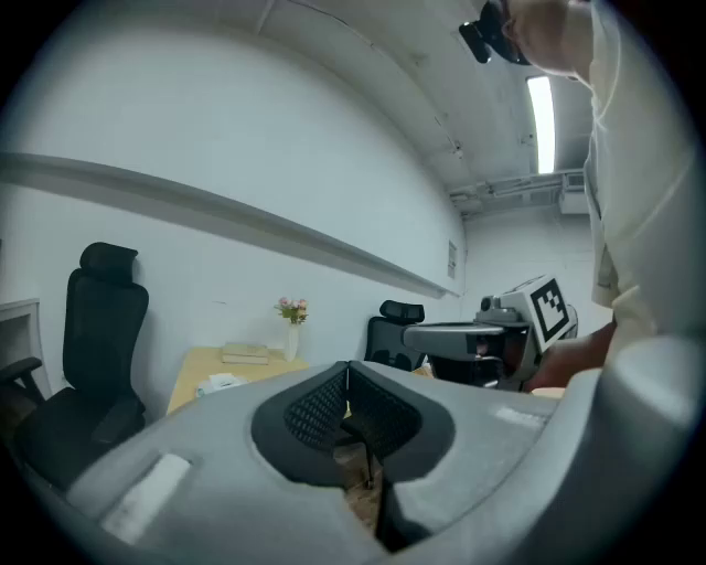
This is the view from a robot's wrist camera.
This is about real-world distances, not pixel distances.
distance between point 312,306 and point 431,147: 249.4 cm.
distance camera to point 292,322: 85.6 cm.
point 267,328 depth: 91.6 cm.
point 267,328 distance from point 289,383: 99.9 cm.
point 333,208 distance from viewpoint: 102.4 cm.
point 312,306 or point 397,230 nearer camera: Point 312,306.
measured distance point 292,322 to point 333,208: 74.6 cm.
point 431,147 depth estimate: 178.0 cm.
